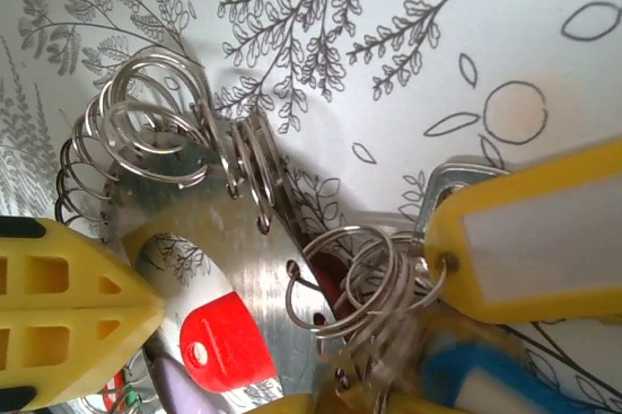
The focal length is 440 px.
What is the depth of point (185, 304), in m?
0.145
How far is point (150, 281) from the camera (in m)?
0.156
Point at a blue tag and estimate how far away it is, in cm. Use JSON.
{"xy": [518, 397], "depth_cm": 7.4}
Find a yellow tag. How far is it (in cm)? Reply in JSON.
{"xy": [586, 234], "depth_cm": 6.0}
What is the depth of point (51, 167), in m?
0.184
